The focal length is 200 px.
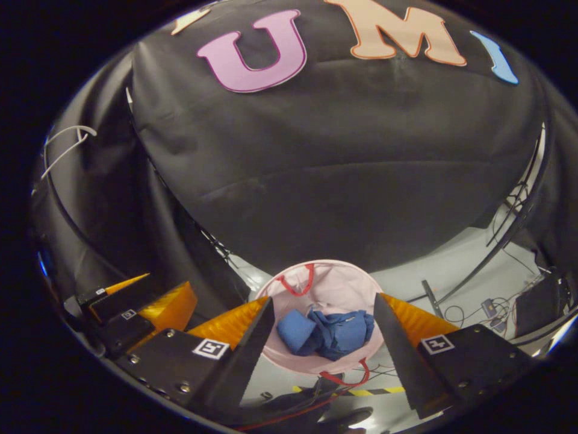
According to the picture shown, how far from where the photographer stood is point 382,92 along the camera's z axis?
338mm

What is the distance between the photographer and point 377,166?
0.50 metres

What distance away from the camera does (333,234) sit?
70.9cm

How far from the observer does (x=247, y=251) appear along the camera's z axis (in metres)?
0.83

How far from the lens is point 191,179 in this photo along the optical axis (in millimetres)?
590

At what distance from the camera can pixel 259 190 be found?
1.981 ft

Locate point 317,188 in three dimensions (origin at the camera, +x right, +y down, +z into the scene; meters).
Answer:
(0.086, -0.097, 0.578)

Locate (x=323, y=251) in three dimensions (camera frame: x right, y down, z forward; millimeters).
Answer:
(141, 163, 788)

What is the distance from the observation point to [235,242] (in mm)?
800

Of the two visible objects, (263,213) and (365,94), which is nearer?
(365,94)

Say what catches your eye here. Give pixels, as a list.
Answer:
- hamper [339, 283]

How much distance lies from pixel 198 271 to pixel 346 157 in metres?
0.74

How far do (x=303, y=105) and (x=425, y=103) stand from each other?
0.33 metres

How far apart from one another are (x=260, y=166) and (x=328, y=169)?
19.8 cm

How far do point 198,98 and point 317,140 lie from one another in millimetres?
379

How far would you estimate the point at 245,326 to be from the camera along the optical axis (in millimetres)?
107

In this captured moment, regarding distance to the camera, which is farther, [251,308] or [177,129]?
[177,129]

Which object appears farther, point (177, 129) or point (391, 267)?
point (391, 267)
